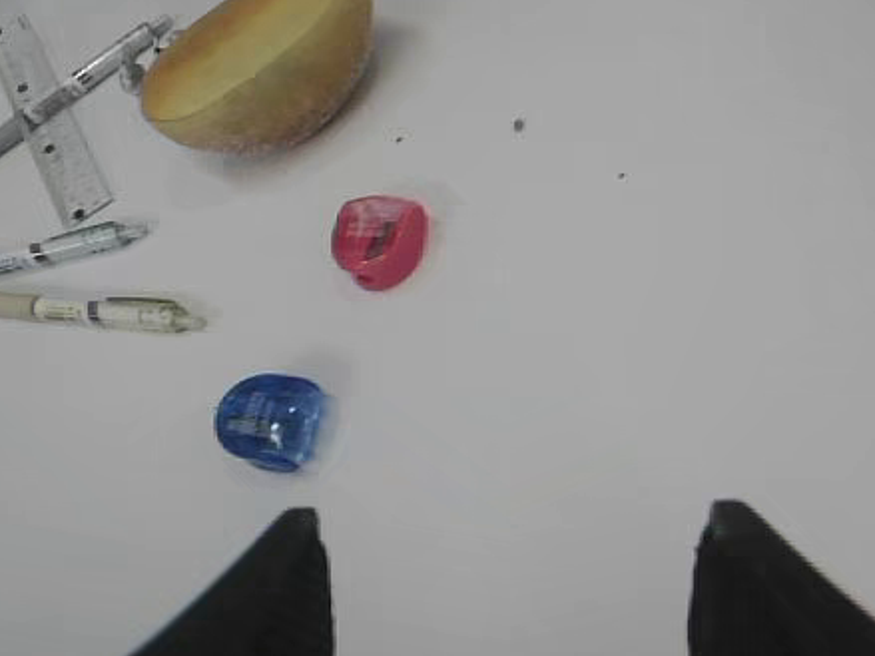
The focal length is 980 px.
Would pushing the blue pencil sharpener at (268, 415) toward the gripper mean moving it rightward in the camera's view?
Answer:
yes
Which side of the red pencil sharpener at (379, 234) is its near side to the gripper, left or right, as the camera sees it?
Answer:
right
